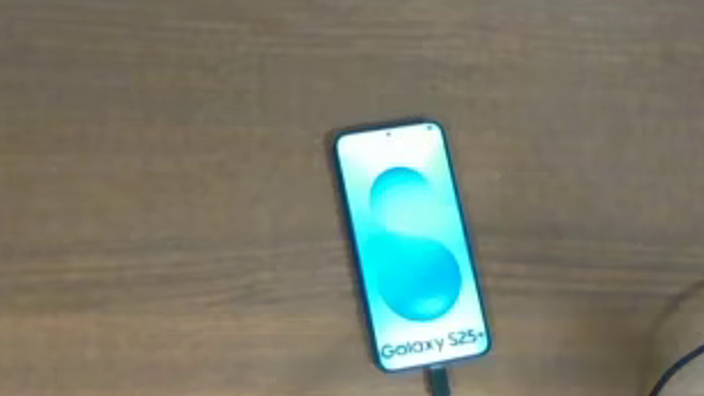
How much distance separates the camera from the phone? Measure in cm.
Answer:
49.2 cm.
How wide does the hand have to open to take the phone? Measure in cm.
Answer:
7.6 cm
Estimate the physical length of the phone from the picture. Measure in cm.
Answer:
Estimated 16.1 cm.
